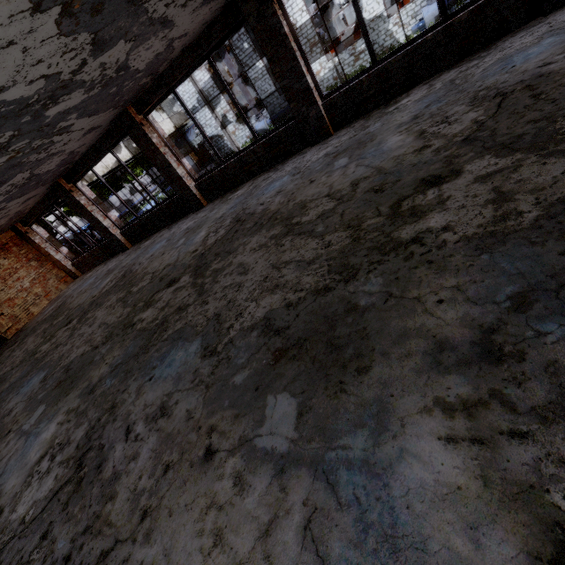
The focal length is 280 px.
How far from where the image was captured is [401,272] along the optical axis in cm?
229

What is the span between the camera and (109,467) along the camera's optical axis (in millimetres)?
2500

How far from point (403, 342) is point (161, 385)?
2471 millimetres

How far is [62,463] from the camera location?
2.96 meters

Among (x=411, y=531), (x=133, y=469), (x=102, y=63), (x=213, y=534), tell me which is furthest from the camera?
(x=102, y=63)

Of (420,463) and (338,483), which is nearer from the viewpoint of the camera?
(420,463)

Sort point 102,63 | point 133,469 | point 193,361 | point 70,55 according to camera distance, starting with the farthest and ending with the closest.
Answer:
1. point 102,63
2. point 70,55
3. point 193,361
4. point 133,469

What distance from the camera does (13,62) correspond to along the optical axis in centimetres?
303

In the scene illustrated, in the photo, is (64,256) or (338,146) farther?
(64,256)

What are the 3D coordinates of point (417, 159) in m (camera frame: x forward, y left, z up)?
(3.56, -1.69, 1.55)

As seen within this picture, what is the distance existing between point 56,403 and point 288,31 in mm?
7921

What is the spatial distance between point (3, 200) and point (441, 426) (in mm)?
10791

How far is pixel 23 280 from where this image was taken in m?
12.4

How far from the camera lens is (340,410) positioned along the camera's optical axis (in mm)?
1728

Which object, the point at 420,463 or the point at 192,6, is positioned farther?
the point at 192,6

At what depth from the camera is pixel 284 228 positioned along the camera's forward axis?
4.27 meters

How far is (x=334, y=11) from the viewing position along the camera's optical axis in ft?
107

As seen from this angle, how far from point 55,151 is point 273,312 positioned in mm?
7524

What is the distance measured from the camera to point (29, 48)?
3012mm

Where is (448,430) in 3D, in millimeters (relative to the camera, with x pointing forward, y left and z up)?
(1365, -800, -715)

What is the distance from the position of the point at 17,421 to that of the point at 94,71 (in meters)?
5.68

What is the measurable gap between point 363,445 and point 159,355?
2.80 meters

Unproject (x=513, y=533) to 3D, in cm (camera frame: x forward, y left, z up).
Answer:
(103, -85, -92)
